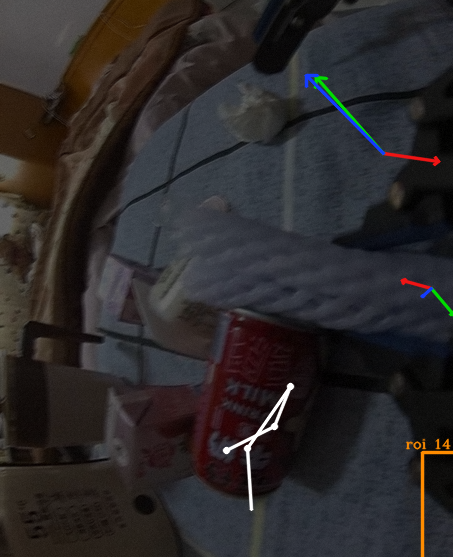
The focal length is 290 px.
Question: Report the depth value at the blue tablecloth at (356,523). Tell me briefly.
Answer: 9.2 centimeters or so.

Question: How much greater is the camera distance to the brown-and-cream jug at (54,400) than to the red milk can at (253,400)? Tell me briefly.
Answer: It's 10.1 centimeters farther away.

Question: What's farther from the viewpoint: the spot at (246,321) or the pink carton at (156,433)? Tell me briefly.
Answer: Farther: the pink carton at (156,433)

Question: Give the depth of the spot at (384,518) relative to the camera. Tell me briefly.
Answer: About 8.4 centimeters from the camera.

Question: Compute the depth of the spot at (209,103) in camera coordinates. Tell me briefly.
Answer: The spot at (209,103) sits about 28.0 centimeters away.

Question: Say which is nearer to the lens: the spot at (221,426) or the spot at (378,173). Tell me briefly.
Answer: The closer one is the spot at (221,426).

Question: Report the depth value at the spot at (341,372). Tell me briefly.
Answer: Roughly 12.2 centimeters from the viewpoint.

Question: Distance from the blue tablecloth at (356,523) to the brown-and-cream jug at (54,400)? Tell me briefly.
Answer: I get 23.7 centimeters.

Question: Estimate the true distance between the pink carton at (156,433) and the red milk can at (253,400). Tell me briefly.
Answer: It comes to 6.0 centimeters.

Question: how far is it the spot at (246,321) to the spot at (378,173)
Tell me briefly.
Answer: Roughly 10.3 centimeters.

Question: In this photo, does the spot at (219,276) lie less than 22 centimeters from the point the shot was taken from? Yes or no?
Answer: yes

